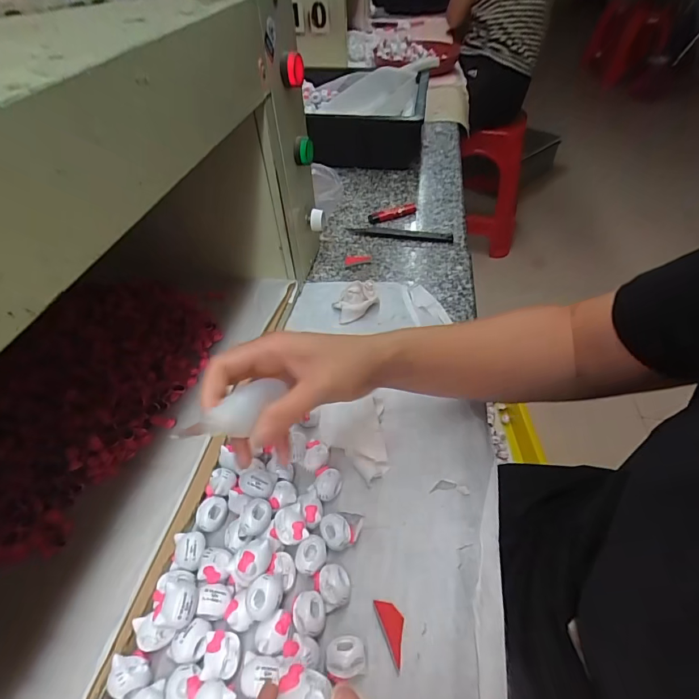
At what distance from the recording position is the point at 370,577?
0.288 m

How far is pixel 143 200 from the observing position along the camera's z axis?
0.735ft

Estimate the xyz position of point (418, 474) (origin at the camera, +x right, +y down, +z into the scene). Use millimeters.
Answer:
(57, 103, 342)

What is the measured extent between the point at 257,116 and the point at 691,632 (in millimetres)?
454

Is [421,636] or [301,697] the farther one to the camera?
[421,636]

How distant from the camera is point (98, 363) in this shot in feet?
1.353

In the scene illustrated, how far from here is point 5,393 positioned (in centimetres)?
39.1

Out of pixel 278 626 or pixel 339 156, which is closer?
pixel 278 626

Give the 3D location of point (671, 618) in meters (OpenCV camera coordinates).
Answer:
(0.158, 0.132, 0.204)

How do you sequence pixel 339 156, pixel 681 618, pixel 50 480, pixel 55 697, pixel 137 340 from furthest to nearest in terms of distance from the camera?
pixel 339 156 → pixel 137 340 → pixel 50 480 → pixel 55 697 → pixel 681 618

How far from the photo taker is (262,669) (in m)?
0.243

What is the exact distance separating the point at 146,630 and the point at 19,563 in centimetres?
11.3

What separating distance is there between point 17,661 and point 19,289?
24.6 cm

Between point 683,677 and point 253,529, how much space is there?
0.242 metres

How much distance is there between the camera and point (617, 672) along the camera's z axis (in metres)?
0.225

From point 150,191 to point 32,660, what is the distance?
29.2cm

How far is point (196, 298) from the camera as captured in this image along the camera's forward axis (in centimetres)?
48.0

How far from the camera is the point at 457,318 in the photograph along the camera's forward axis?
49.0 centimetres

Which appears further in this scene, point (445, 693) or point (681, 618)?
point (445, 693)

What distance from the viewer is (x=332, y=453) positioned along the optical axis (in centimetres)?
34.9

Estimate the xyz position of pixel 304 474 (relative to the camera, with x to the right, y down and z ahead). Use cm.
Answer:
(-3.7, 10.3, 34.1)

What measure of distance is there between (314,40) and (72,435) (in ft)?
5.593

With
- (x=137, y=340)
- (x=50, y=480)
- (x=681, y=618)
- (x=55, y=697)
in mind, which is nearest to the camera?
(x=681, y=618)
